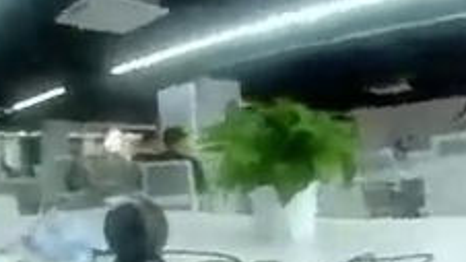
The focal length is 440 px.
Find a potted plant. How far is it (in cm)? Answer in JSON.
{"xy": [271, 151], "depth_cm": 88.7}
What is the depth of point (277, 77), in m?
5.20
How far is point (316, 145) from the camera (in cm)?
88.7
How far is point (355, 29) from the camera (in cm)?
441.5
